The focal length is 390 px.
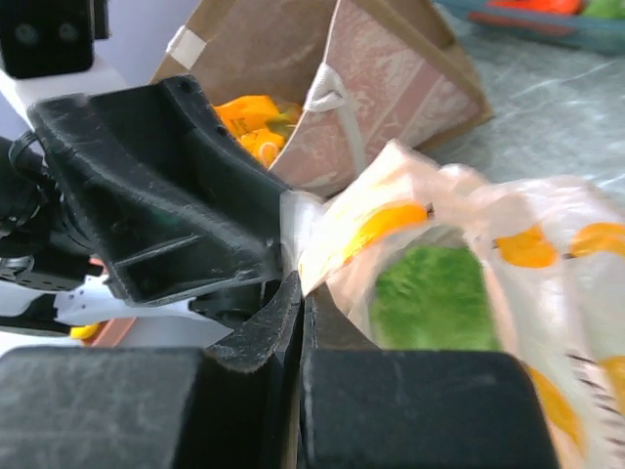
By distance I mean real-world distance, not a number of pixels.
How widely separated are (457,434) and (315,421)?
0.036ft

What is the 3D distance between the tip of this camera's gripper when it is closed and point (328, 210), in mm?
37

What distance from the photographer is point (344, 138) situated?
1.151 feet

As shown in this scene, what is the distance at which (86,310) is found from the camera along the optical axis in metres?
0.462

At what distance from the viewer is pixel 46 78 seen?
7.16 inches

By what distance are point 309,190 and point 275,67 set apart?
204 millimetres

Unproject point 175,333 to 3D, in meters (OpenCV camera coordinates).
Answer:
(-0.262, 0.183, 0.692)

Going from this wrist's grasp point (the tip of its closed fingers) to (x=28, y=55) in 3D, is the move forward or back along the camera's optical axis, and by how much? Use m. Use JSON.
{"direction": "forward", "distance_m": 0.023}

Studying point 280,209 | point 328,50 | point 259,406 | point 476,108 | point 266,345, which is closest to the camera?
point 259,406

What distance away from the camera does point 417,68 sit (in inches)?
14.28

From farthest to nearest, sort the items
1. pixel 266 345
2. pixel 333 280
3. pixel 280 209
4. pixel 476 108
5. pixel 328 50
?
pixel 476 108, pixel 328 50, pixel 280 209, pixel 333 280, pixel 266 345

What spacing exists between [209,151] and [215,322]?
0.486 m

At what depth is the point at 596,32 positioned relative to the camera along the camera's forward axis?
0.371 m

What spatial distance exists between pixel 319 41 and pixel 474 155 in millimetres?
250

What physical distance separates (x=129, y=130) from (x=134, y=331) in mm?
705

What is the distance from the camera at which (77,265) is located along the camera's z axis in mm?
279

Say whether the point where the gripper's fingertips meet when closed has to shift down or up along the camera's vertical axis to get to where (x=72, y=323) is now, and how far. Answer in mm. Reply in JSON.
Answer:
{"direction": "down", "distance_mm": 99}

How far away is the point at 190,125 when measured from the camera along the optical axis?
19.9 cm

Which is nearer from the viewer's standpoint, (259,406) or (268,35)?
(259,406)

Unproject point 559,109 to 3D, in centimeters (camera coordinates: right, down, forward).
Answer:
(25.4, -13.0, 40.4)

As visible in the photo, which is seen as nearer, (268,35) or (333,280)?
(333,280)

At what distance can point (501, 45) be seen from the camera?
0.470 meters

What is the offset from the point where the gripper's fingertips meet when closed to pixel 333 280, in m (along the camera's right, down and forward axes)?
(0.010, -0.003, -0.024)

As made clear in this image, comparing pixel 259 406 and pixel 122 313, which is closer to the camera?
pixel 259 406

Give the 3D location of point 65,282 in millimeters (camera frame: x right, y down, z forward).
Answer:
(-192, 38, 287)

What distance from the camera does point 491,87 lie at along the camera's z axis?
46.1 cm

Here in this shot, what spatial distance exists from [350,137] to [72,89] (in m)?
0.221
